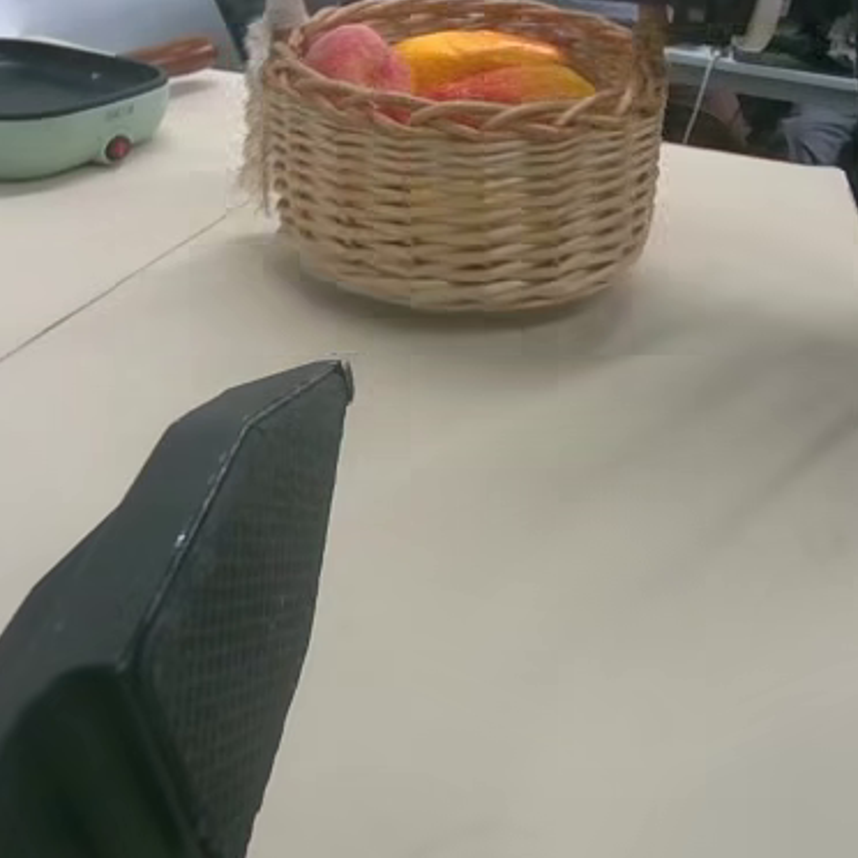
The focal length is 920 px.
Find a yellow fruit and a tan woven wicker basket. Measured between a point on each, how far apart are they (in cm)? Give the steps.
Yellow fruit: pixel (453, 54), depth: about 48.6 cm
Tan woven wicker basket: pixel (423, 204), depth: about 38.1 cm
Offset across the image: about 9.4 cm
Depth offset = 48.6 - 38.1 = 10.5 cm
Total distance = sqrt(offset across the image^2 + depth offset^2) = sqrt(9.4^2 + 10.5^2) = 14.1 cm
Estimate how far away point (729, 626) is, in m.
0.285
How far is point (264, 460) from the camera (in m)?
0.076
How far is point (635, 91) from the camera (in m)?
0.400
